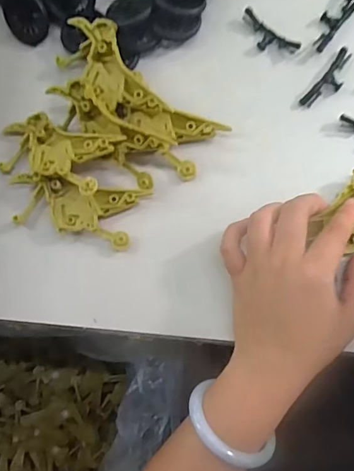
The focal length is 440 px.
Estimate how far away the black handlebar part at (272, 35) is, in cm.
32.0
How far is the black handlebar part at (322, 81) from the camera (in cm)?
31.3
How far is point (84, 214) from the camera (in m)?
0.324
